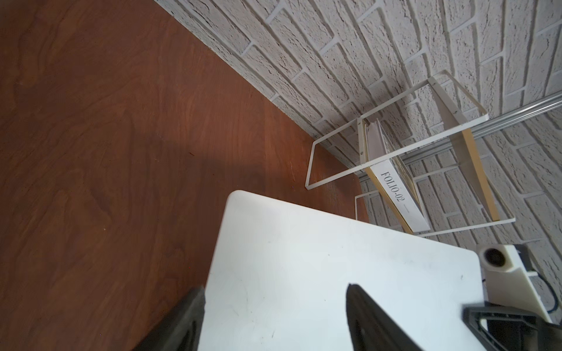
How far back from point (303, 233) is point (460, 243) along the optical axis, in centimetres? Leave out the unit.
49.3
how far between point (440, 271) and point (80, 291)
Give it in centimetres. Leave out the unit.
36.8
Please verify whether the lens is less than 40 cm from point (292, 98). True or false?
false
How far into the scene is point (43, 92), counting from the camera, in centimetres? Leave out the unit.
21.2
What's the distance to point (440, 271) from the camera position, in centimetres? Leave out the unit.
22.1
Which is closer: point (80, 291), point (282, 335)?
point (282, 335)
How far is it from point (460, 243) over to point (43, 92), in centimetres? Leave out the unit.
100.6
